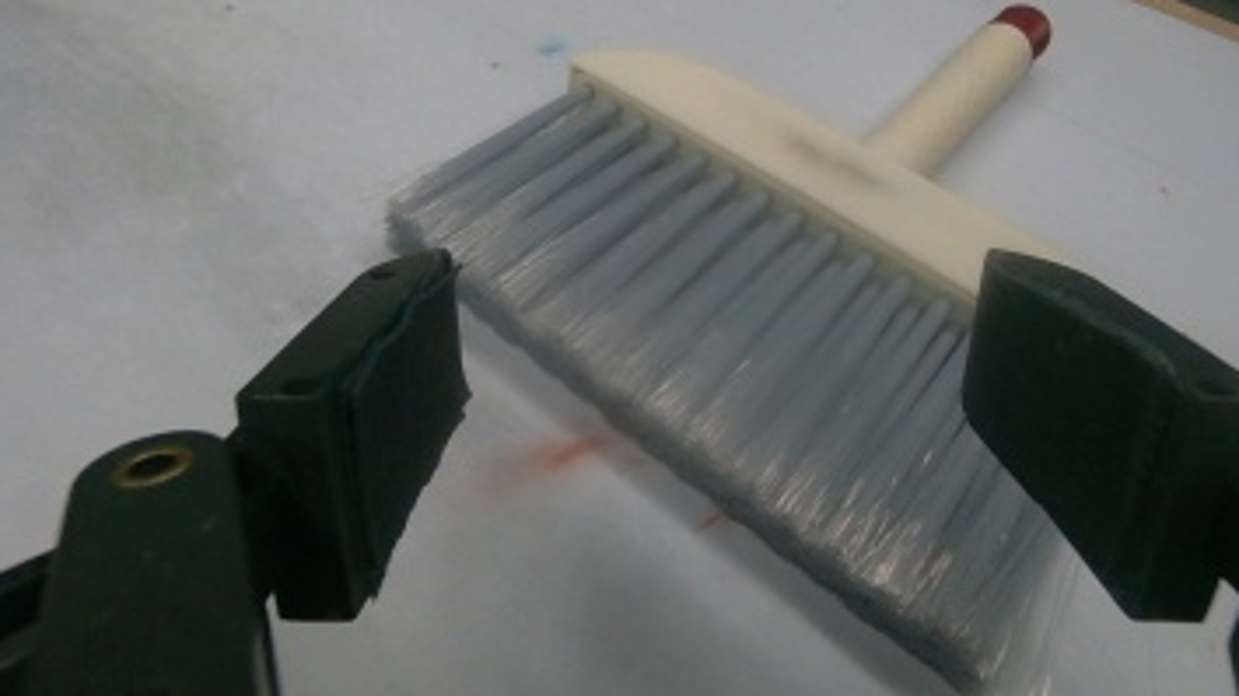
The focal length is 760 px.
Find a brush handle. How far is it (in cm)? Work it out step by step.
Position in the image: (967, 89)
Opposite edges: (941, 66), (988, 113)
Span in the image = √((988 - 941)² + (113 - 66)²) = 66 px
True span ≈ 2.2 cm
Depth = focal length · true span / span in the image = 760 · 2.2 / 66 = 25.3 cm
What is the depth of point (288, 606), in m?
0.071
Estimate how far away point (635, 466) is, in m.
0.149
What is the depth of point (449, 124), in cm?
21.3
